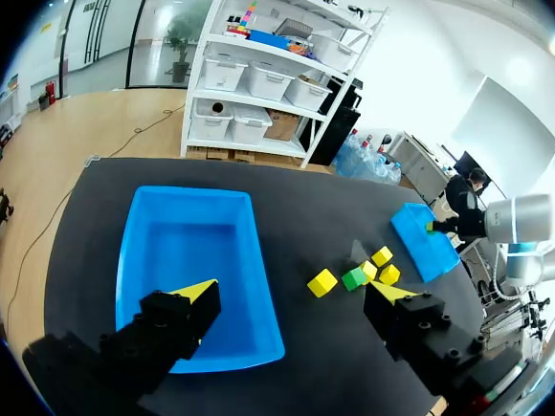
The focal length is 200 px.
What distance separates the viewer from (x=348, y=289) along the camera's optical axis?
0.32m

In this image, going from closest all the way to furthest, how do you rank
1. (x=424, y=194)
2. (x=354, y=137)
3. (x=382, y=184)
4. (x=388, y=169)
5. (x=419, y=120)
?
(x=382, y=184) → (x=388, y=169) → (x=354, y=137) → (x=419, y=120) → (x=424, y=194)

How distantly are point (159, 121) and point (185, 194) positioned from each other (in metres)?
1.88

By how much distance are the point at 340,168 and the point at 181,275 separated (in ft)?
6.51

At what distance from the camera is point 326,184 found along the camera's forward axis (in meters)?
0.52

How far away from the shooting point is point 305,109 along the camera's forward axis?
56.78 inches

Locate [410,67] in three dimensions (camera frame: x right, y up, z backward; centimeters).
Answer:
(150.2, 166.3, -153.1)

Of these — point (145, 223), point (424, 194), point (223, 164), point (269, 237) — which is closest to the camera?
point (145, 223)

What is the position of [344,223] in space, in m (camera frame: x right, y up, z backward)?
(0.152, -0.035, -0.443)

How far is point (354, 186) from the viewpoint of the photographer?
0.58 meters

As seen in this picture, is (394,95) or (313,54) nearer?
(313,54)

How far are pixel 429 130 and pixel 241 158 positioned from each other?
2749 millimetres

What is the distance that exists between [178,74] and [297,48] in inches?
72.31

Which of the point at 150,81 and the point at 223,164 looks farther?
the point at 150,81

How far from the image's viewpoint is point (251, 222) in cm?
26.8

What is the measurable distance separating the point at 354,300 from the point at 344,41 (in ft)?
6.66

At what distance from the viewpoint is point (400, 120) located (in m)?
2.09

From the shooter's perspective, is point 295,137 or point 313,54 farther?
point 295,137

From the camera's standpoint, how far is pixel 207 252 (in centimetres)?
28.3

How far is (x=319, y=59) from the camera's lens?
45.81 inches

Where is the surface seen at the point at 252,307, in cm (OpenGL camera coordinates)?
(-3.4, -12.8, -23.7)

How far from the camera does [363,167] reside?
67.90 inches

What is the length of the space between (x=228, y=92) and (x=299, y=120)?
0.89 metres
